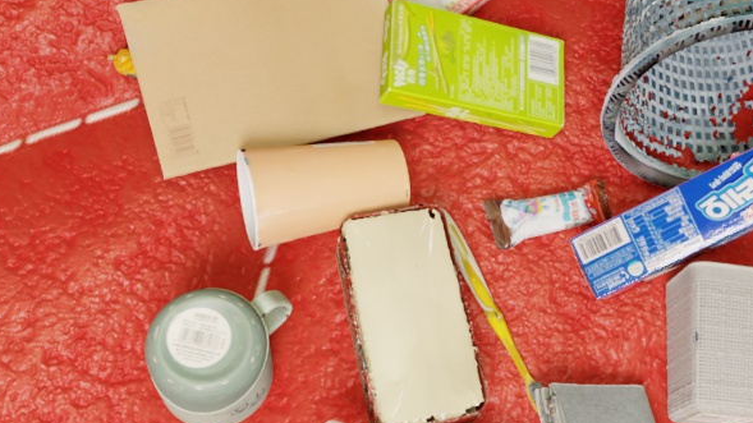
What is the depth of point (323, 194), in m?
0.872
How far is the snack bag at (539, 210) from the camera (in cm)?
96.1
